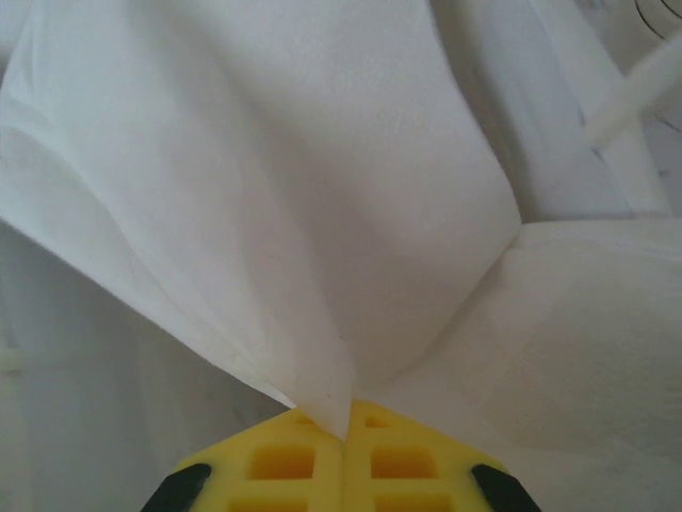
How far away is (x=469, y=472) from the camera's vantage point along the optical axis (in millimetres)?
62

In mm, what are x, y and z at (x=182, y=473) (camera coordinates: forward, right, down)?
(62, -23, 32)

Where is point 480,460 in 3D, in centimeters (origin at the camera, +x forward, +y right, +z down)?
(6.5, 2.2, 3.2)

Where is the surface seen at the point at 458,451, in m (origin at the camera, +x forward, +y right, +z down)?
(0.068, 0.019, 0.031)

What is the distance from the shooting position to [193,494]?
56mm

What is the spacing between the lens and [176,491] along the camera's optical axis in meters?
0.057

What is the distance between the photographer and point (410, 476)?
73 mm

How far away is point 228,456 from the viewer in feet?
0.218

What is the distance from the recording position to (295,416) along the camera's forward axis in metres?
0.081

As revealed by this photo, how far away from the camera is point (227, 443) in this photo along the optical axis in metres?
0.070

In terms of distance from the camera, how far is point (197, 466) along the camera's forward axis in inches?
2.49

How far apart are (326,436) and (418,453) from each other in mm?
16

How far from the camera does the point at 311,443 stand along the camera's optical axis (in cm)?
7.1
